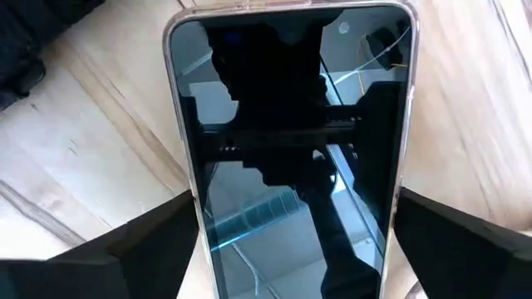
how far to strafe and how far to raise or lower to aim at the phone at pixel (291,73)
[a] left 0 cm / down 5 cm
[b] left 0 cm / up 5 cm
[b]
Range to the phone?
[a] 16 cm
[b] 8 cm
[b]
